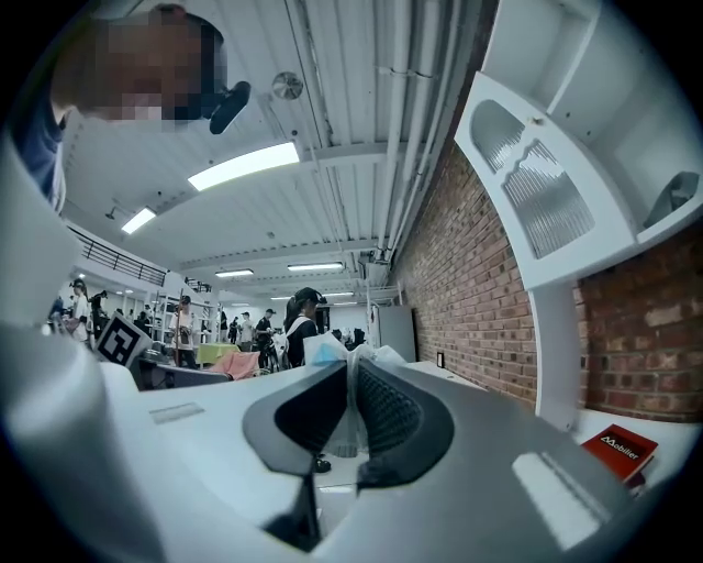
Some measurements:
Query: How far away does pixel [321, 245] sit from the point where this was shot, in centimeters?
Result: 316.8 centimeters
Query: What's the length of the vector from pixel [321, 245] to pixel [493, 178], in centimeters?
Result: 300.4 centimeters
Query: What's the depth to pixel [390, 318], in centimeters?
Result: 225.6 centimeters
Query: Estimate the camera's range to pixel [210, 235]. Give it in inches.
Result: 103.7 inches
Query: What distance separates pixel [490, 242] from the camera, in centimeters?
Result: 76.2 centimeters
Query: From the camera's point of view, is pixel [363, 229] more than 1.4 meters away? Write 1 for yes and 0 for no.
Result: 1
